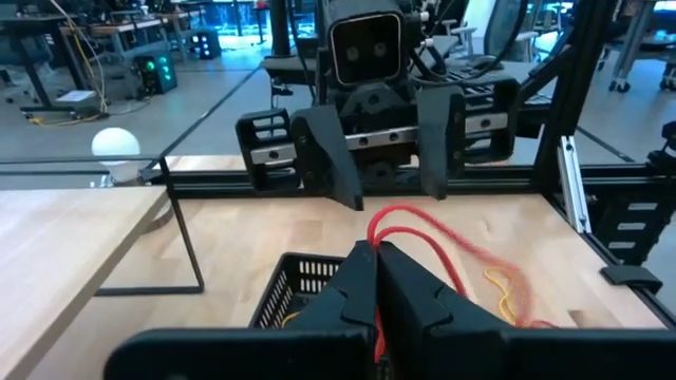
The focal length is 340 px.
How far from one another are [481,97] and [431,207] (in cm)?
35.2

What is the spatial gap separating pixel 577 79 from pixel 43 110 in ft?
15.226

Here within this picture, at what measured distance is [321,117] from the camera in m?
0.203

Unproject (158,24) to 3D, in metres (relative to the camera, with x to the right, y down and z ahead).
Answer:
(-2.451, -2.277, 4.574)

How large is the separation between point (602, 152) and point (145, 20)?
5218 mm

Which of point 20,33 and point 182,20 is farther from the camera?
point 182,20

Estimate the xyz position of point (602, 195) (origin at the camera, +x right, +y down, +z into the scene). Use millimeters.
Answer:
(459, 4, 593)

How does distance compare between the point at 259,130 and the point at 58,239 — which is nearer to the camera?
the point at 259,130

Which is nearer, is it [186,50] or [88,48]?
[88,48]

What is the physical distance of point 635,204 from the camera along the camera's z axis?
1.942 feet

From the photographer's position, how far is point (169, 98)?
419.6 cm

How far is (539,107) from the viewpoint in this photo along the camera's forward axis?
69.2 cm

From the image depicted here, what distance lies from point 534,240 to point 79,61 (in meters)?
4.696

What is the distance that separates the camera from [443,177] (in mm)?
159

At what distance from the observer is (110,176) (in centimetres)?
53.0

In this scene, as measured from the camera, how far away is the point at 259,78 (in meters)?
4.645

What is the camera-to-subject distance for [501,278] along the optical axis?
1.395 feet
